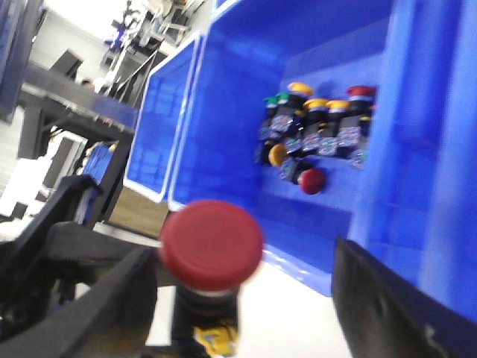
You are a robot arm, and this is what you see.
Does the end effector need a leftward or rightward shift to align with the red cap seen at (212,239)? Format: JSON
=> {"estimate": "left"}
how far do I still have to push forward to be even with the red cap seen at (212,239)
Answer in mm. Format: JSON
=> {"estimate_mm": 16}
